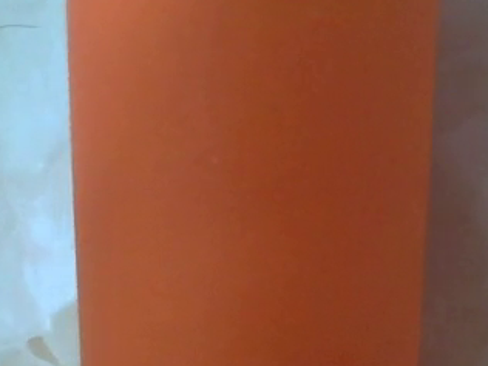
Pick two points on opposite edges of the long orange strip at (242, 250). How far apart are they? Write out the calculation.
True size ~ 4.5 cm
Edges: (77, 250), (422, 250)
Apparent size = 422 - 77 = 345 px
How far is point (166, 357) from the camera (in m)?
0.075
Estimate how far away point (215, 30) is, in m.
0.067
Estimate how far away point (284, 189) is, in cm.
6.9
